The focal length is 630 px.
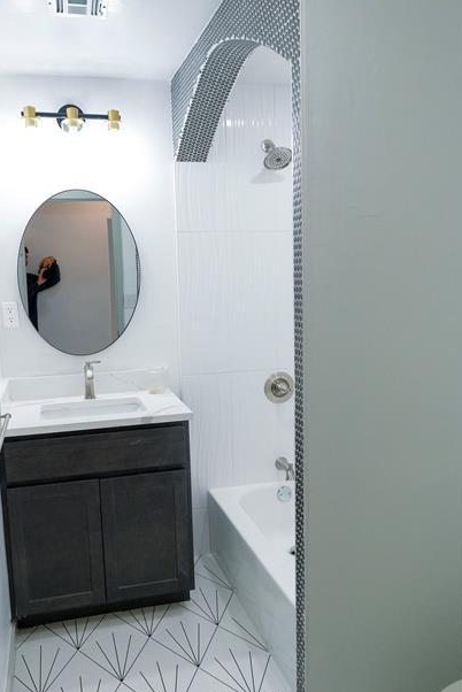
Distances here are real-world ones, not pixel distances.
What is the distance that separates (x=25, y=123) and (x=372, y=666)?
255 centimetres

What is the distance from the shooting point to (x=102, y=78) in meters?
3.05

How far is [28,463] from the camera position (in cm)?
255

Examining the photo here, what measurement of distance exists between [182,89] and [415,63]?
148 centimetres

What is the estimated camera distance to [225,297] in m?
3.28

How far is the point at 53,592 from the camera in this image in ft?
8.60

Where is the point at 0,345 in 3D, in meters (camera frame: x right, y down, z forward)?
(-1.11, 0.00, 3.01)

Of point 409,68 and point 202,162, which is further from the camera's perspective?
point 202,162

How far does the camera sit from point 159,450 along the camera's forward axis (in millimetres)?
2711

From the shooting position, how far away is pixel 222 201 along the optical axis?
323 centimetres

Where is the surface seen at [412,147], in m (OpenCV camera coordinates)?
(0.48, -0.53, 1.71)

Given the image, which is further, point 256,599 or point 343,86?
point 256,599

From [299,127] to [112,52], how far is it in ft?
4.68

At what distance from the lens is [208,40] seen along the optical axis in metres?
2.42

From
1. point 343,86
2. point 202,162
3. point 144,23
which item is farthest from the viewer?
point 202,162

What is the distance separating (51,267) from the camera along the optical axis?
9.93ft

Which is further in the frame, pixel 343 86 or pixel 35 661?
pixel 35 661

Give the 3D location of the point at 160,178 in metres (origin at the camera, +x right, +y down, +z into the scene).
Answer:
(-0.36, -0.84, 3.18)

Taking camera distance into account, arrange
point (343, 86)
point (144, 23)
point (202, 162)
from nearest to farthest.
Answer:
point (343, 86) → point (144, 23) → point (202, 162)

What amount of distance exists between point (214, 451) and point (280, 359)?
1.98 feet

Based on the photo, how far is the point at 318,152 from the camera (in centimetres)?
163

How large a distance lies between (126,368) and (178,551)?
96 cm

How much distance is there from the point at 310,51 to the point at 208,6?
0.86 meters
